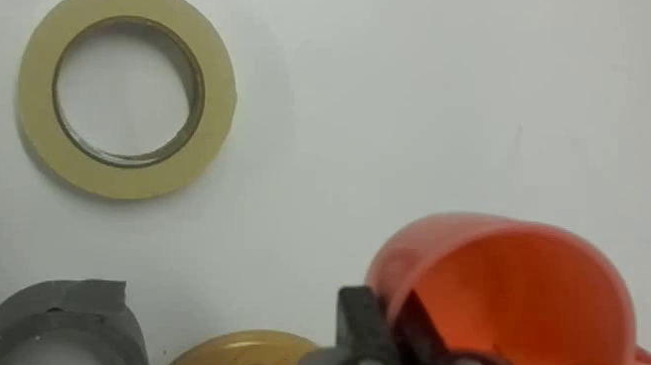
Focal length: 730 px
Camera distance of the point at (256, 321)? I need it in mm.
472 mm
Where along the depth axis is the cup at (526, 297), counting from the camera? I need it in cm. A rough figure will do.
21 cm
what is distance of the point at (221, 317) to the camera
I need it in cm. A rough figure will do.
46 cm
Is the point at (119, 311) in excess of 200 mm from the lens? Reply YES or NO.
YES
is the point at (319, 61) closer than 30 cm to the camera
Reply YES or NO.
NO
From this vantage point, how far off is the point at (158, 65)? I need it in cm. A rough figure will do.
42 cm
